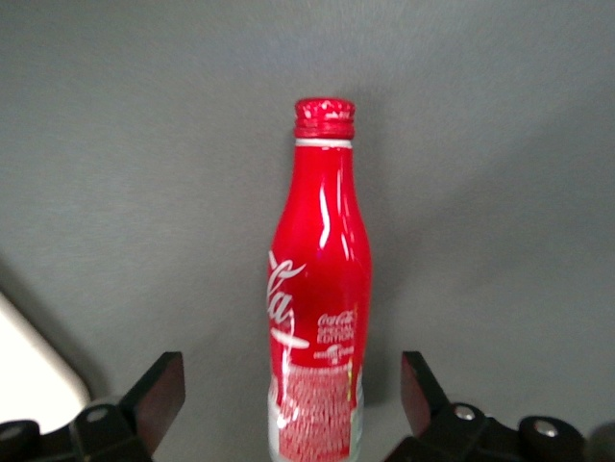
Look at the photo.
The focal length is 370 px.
Figure out whether point (591, 397) or the red cap at pixel (325, 119) is nearer the camera.
(A) point (591, 397)
(B) the red cap at pixel (325, 119)
-> (B) the red cap at pixel (325, 119)
Figure out whether point (227, 214) or point (332, 407) is nearer the camera.
(A) point (227, 214)
(B) point (332, 407)
-> (B) point (332, 407)
Figure out whether point (474, 395) or point (519, 437) is nearer the camera.
(A) point (474, 395)
(B) point (519, 437)
-> (B) point (519, 437)
